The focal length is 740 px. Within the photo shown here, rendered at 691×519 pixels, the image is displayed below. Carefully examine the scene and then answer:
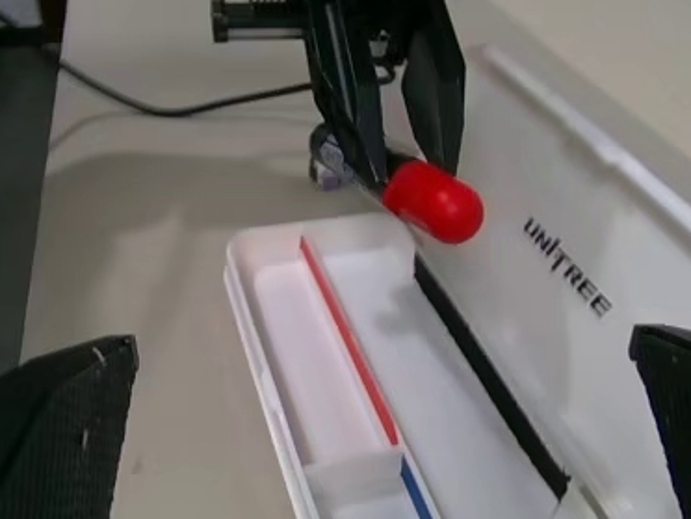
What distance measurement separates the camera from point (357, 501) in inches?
9.55

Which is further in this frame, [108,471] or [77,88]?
[77,88]

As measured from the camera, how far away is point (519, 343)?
0.958 ft

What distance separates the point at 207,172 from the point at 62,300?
0.132 m

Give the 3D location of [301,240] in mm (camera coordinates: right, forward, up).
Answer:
(-21, 351, 9)

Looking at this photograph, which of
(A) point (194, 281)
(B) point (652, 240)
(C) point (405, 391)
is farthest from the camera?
(A) point (194, 281)

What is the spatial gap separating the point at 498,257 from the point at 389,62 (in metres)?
0.091

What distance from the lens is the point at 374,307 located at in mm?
328

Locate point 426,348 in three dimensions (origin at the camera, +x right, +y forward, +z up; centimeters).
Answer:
(3.4, 30.9, -3.8)

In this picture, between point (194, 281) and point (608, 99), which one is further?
point (608, 99)

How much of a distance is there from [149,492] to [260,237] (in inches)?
5.29

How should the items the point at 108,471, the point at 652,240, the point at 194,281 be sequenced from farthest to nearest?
the point at 194,281, the point at 652,240, the point at 108,471

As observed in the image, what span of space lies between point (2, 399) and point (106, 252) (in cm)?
31.0

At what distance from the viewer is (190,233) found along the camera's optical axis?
385 mm

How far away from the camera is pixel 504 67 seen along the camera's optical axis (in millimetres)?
308

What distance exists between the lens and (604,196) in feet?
0.848

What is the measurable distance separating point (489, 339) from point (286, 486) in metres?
0.106

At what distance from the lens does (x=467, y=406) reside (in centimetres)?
28.3

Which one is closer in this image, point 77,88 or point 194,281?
point 194,281

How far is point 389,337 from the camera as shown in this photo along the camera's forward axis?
0.313 meters

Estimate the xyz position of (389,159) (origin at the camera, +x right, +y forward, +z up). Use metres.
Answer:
(0.014, 0.230, 0.031)

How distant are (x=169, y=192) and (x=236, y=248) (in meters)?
0.095

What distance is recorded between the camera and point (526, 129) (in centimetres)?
29.5
